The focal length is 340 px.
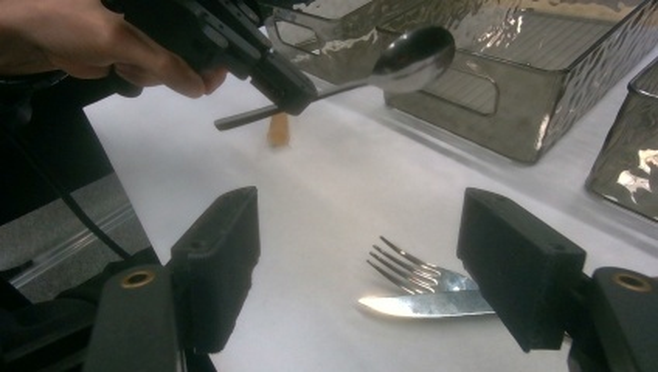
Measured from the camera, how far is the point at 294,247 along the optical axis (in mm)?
237

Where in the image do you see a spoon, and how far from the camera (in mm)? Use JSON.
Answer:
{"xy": [412, 59], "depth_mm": 202}

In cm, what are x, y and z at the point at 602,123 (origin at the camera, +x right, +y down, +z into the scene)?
(21.7, -5.0, 26.5)

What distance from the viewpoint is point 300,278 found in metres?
0.220

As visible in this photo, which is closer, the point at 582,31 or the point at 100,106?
the point at 582,31

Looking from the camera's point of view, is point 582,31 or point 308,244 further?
point 582,31

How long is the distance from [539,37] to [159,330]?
0.448 m

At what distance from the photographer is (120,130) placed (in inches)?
15.63

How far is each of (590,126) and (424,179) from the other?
5.54 inches

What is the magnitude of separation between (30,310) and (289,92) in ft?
1.043

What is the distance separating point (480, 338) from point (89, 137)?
1.373 m

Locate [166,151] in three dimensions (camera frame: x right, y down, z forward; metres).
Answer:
(-0.168, -0.037, 0.350)

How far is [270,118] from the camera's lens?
359mm

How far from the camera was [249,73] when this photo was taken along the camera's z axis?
214mm

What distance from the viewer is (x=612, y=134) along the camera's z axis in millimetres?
193

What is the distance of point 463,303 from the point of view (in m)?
0.185

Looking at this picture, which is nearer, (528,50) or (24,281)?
(528,50)

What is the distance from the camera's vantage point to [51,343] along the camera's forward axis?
24.6 centimetres
